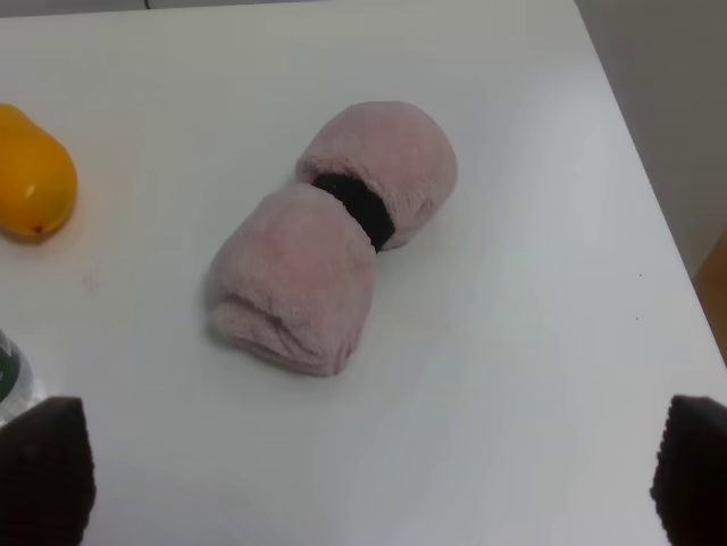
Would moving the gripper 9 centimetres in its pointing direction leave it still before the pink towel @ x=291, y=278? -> Yes.
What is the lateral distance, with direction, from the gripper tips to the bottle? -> Left 19.1 centimetres.
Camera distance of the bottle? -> 38.5 centimetres.
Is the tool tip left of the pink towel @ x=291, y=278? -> No.
